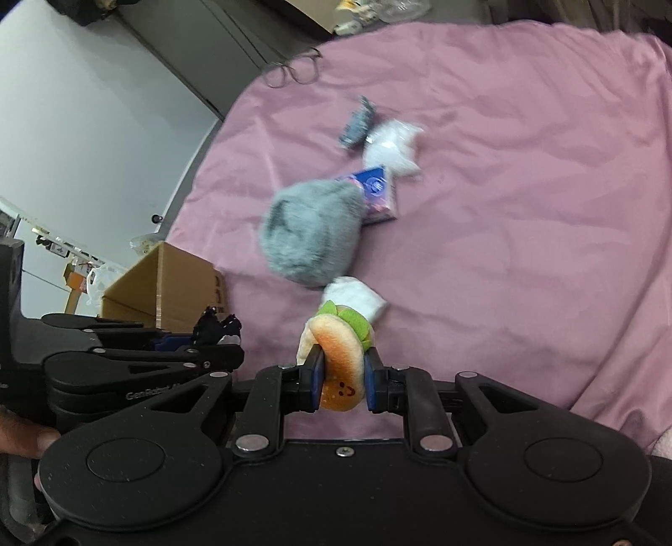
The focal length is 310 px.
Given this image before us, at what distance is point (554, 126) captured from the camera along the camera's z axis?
0.227 meters

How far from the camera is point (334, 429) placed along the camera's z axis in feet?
0.772

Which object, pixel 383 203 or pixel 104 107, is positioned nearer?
pixel 383 203

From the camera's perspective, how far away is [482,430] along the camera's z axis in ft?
0.205

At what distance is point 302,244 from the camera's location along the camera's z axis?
0.237 meters

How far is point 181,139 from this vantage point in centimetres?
130.3

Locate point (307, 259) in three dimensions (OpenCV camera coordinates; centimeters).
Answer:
(-2.8, -1.4, 23.6)

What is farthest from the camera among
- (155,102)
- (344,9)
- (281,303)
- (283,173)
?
(155,102)

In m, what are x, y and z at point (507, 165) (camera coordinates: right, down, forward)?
(0.145, -0.100, 0.240)

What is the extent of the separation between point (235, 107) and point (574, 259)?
1.980 ft

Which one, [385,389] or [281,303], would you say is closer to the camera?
[385,389]

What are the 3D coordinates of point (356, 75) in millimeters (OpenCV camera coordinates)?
(18, -293, 386)

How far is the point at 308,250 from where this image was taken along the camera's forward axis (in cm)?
23.4

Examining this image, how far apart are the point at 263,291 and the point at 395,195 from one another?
0.541 feet

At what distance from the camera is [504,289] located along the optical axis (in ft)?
0.680

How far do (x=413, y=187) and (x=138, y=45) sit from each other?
62.28 inches

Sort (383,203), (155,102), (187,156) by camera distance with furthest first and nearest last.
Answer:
(187,156), (155,102), (383,203)

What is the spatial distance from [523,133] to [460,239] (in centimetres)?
13.3

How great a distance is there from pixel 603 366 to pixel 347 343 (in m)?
0.167

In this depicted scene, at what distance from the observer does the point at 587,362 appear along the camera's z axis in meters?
0.156

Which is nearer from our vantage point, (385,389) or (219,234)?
(385,389)

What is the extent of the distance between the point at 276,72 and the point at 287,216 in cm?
40.5

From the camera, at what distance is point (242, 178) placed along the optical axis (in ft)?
1.362
